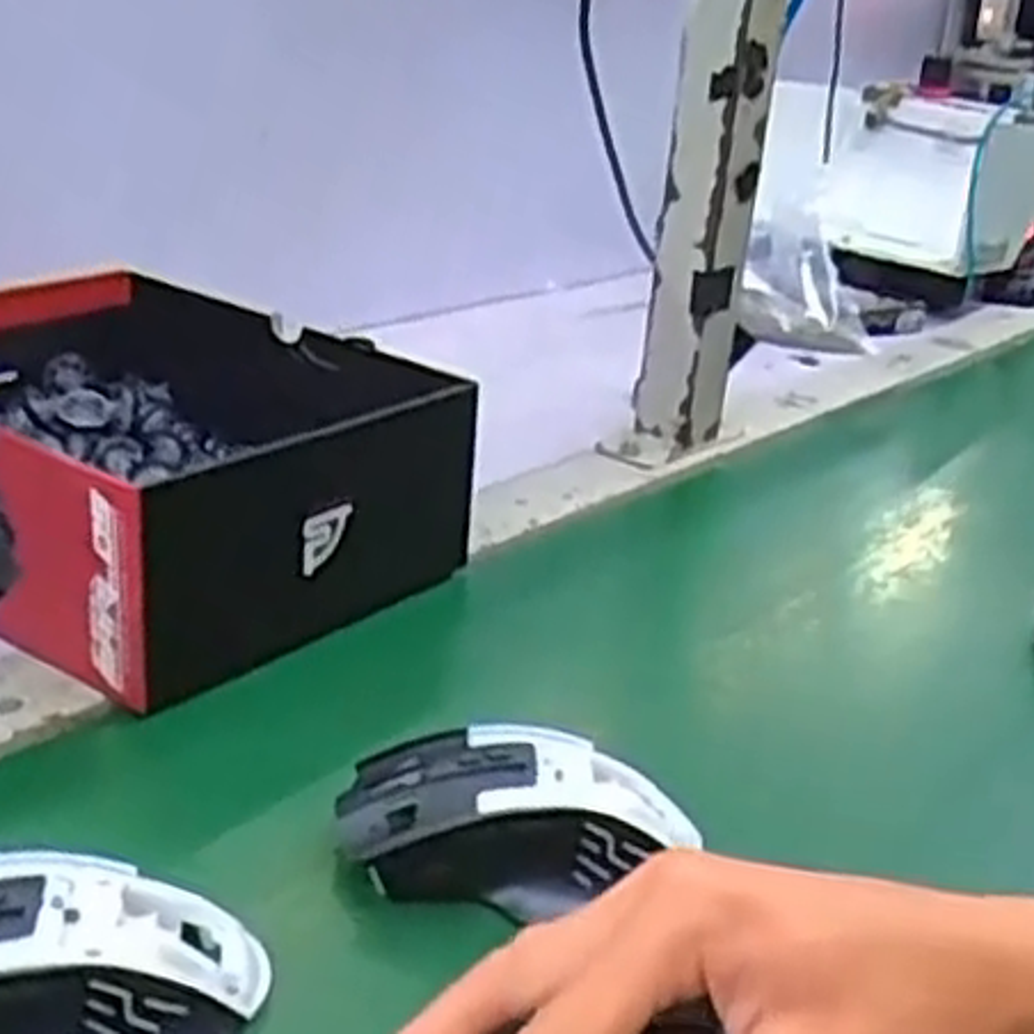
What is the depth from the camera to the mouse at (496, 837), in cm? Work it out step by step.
Edge pixels: (352, 780), (701, 847)
Actual span across the line of sight ≈ 11.3 cm
Span in pixels = √((701 − 352)² + (847 − 780)²) = 355 px
Focal length ≈ 1440 px
Depth = focal length × actual span ÷ span in pixels = 1440 × 11.3 ÷ 355 = 45.8 cm
